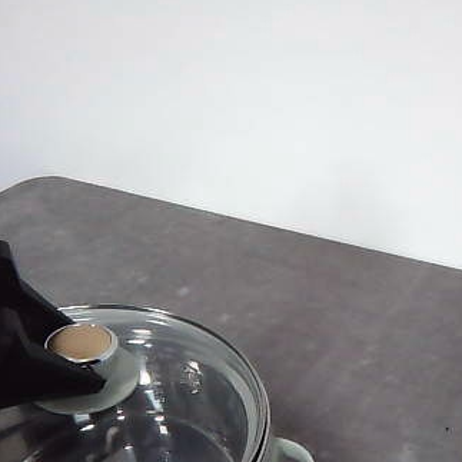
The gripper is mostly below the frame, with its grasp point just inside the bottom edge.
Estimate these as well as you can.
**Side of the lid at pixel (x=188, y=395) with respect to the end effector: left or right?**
left

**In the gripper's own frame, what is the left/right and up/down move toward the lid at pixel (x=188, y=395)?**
Left: 9.3 cm / down: 16.7 cm

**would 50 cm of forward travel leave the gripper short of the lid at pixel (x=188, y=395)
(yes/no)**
No

